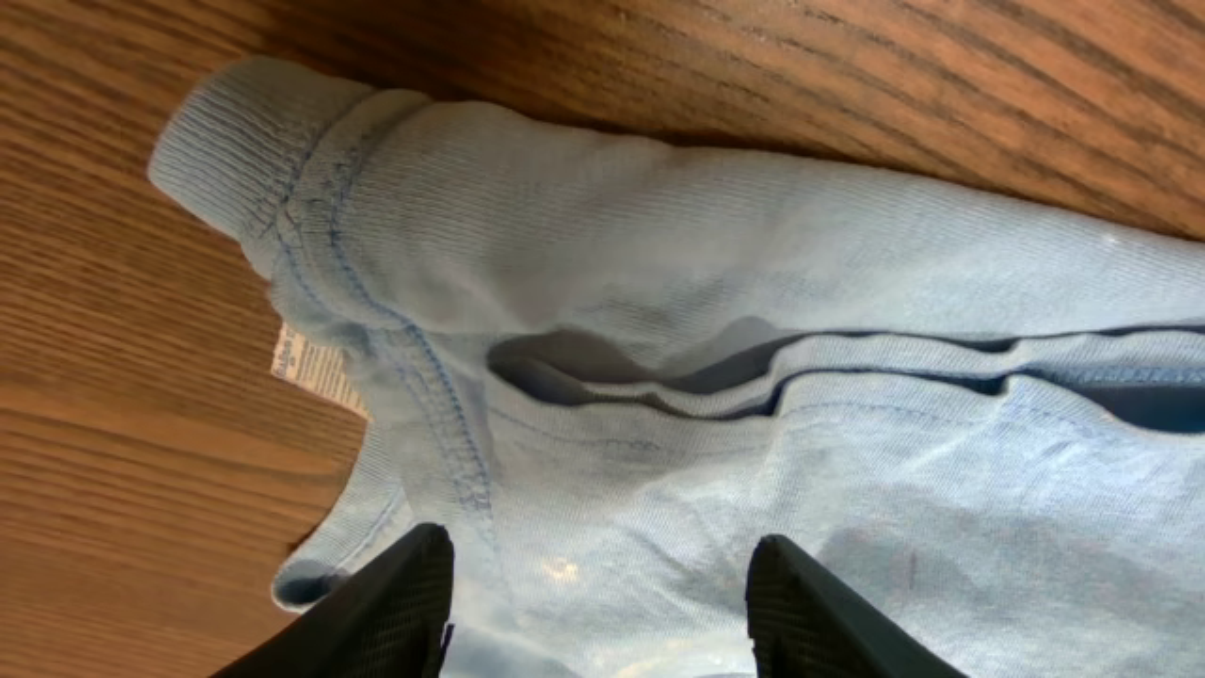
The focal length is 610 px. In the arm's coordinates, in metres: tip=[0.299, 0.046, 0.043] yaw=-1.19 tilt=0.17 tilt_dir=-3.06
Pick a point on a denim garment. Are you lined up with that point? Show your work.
Denim garment: pixel (701, 347)
Going straight down, the gripper lands at: (611, 376)
Offset right in the picture ≈ 0.018 m
Offset up in the picture ≈ 0.009 m
Picture right, in the arm's axes = (cos(yaw), sin(yaw)) = (cos(-1.19), sin(-1.19)) = (0.372, -0.928)
Picture up, in the arm's axes = (-sin(yaw), cos(yaw)) = (0.928, 0.372)
Move = offset right · picture right + offset up · picture up = 0.018 · (0.372, -0.928) + 0.009 · (0.928, 0.372) = (0.015, -0.013) m
Goal = tip + move = (0.299, 0.046) + (0.015, -0.013) = (0.314, 0.033) m
Length of the move = √(0.015² + (-0.013)²) = 0.01985 m
Lined up (within 0.02 m)? 0.01985 < 0.02, so yes
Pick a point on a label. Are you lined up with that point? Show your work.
Label: pixel (307, 364)
Going straight down, the gripper lands at: (611, 376)
Offset right in the picture ≈ -0.072 m
Offset up in the picture ≈ -0.005 m
Picture right, in the arm's axes = (cos(yaw), sin(yaw)) = (cos(-1.19), sin(-1.19)) = (0.372, -0.928)
Picture up, in the arm's axes = (-sin(yaw), cos(yaw)) = (0.928, 0.372)
Move = offset right · picture right + offset up · picture up = -0.072 · (0.372, -0.928) + (-0.005) · (0.928, 0.372) = (-0.031, 0.065) m
Goal = tip + move = (0.299, 0.046) + (-0.031, 0.065) = (0.268, 0.111) m
Length of the move = √((-0.031)² + 0.065²) = 0.072 m
Lined up (within 0.02 m)? 0.072 ≥ 0.02, so no
